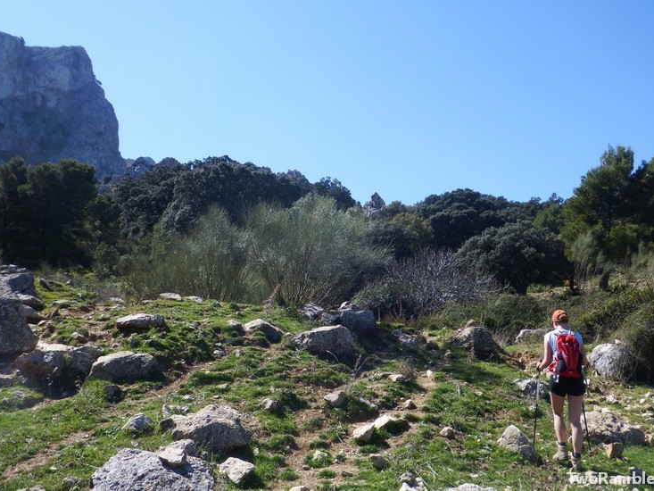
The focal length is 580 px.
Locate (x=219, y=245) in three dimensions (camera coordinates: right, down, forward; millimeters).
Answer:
(-3193, -12, 17262)

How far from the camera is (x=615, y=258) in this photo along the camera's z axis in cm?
2511

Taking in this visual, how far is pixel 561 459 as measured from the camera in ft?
19.7

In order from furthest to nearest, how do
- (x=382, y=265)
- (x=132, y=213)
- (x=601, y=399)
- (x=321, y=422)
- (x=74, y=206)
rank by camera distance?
1. (x=132, y=213)
2. (x=74, y=206)
3. (x=382, y=265)
4. (x=601, y=399)
5. (x=321, y=422)

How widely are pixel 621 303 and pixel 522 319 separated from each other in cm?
364

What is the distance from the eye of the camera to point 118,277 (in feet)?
76.1

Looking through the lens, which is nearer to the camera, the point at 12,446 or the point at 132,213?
the point at 12,446

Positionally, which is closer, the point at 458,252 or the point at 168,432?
the point at 168,432

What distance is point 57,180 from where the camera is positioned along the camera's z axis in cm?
2913

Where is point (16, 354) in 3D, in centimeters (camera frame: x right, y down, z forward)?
(-435, 153, 824)

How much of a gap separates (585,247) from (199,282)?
15616mm

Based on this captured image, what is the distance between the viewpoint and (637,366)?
396 inches

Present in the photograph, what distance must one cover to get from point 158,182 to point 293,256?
24.7 meters

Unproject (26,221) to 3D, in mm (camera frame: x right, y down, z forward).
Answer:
(-14579, -1146, 28534)

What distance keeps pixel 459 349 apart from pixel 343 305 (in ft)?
10.2

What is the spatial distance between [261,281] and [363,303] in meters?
3.31

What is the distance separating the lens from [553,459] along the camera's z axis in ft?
20.1

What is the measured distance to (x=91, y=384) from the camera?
7.51 m

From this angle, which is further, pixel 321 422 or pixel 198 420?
pixel 321 422

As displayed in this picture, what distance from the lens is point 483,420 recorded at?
7.57 meters

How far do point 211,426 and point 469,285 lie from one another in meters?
14.1

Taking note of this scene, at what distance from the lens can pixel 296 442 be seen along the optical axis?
655cm

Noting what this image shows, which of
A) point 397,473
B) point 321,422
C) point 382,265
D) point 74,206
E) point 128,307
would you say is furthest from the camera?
point 74,206
